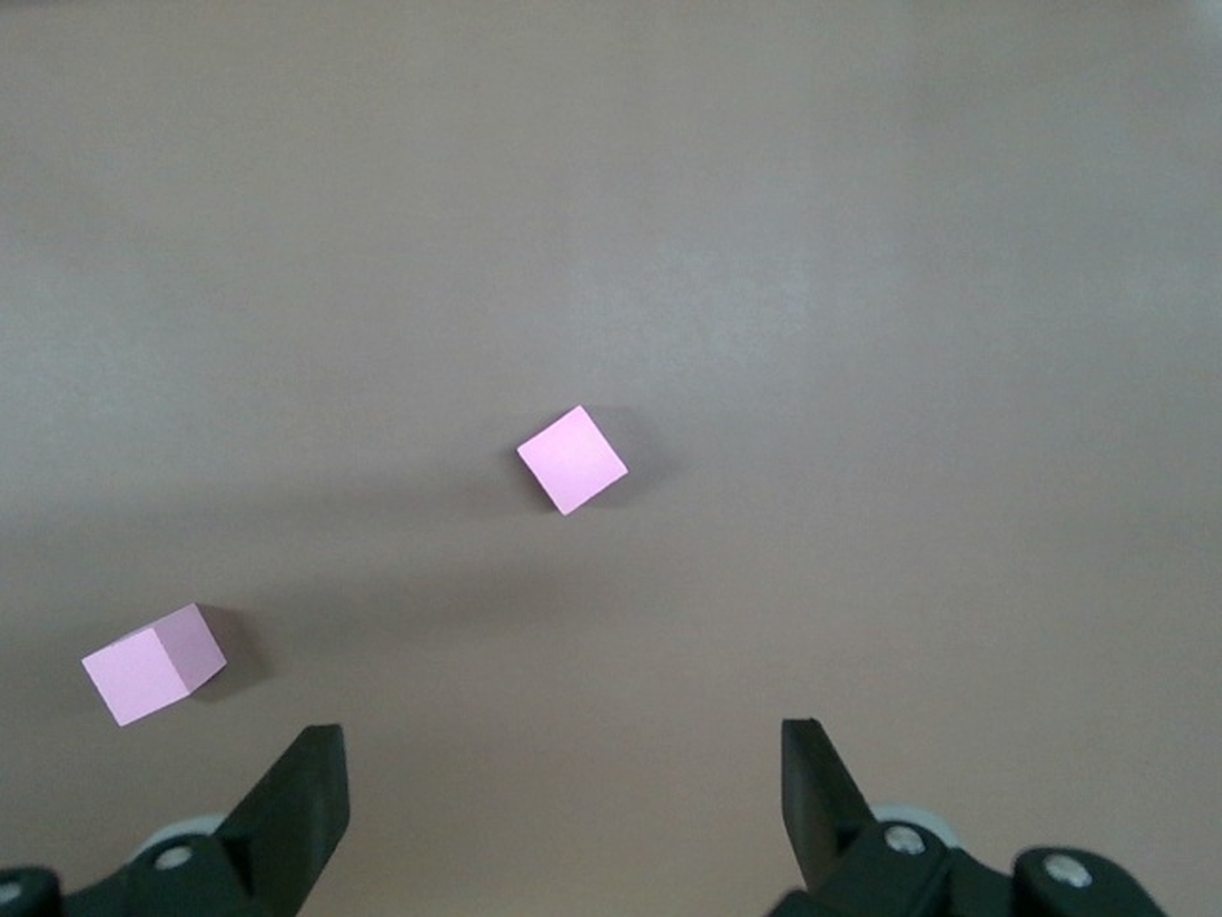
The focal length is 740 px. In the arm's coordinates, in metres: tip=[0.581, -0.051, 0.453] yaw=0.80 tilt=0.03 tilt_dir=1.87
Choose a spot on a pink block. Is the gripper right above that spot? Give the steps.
Pink block: pixel (575, 463)
Where the gripper would land: (588, 495)
Error right in the picture ≈ -0.010 m
Error up in the picture ≈ 0.024 m
Picture right, in the arm's axes = (cos(yaw), sin(yaw)) = (cos(0.80), sin(0.80)) = (0.697, 0.717)
Picture up, in the arm's axes = (-sin(yaw), cos(yaw)) = (-0.717, 0.697)
Move = error right × picture right + error up × picture up = -0.010 × (0.697, 0.717) + 0.024 × (-0.717, 0.697) = (-0.024, 0.010) m
Goal = tip + move = (0.581, -0.051) + (-0.024, 0.010) = (0.557, -0.041) m
Distance to move = √((-0.024)² + 0.010²) = 0.026 m
Lined up (within 0.02 m)? 0.026 ≥ 0.02, so no
